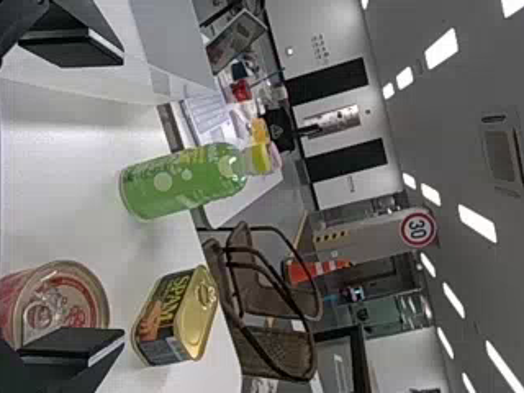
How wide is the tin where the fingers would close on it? 7.1 cm wide.
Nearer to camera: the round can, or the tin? The round can is closer.
